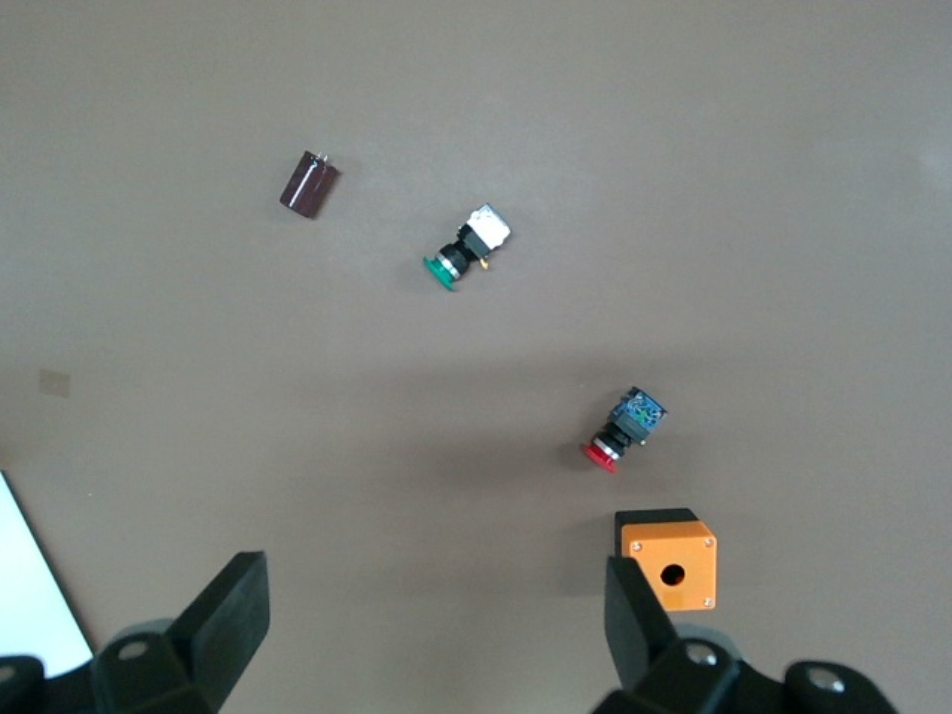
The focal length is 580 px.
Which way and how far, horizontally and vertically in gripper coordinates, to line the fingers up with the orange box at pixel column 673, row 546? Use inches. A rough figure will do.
Right by 7 inches, then down by 6 inches.
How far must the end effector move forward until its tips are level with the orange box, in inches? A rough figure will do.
13 inches.
